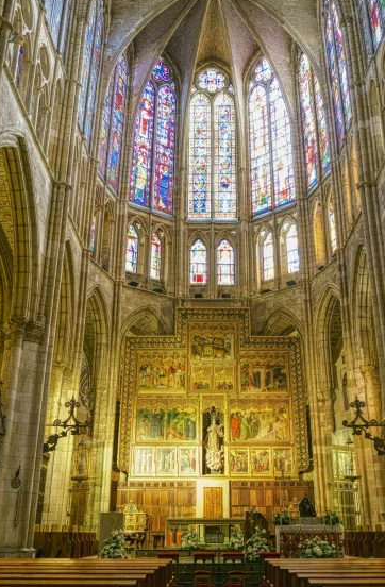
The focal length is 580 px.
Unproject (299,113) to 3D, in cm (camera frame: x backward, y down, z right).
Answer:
(-3107, -971, 577)

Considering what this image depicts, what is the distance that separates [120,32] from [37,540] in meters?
24.2

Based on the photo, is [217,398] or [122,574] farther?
[217,398]

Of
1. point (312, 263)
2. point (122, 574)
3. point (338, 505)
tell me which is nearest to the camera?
point (122, 574)

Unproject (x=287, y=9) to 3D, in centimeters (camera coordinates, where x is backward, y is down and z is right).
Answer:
(-2976, -1459, 490)

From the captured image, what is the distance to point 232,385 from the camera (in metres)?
27.2

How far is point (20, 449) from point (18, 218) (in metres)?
6.56

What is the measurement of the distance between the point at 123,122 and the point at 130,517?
20.0m

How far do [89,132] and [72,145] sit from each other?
19.3 ft

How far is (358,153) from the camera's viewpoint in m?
19.4

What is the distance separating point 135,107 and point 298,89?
899 cm

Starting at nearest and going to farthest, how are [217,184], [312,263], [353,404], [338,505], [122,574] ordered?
1. [122,574]
2. [353,404]
3. [338,505]
4. [312,263]
5. [217,184]

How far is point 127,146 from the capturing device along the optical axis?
31028 millimetres

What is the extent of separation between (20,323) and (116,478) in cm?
1156

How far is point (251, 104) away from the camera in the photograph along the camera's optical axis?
34.3 metres

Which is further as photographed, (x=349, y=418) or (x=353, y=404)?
(x=349, y=418)

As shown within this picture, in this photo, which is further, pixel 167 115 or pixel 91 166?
pixel 167 115

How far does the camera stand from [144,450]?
26036mm

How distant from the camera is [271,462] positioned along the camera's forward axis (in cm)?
2561

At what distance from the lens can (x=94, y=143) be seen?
26124 millimetres

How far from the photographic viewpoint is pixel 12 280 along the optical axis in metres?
18.0

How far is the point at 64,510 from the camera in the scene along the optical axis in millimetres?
20864

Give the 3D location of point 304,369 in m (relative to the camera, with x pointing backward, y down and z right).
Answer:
(-27.03, 3.61, 5.33)
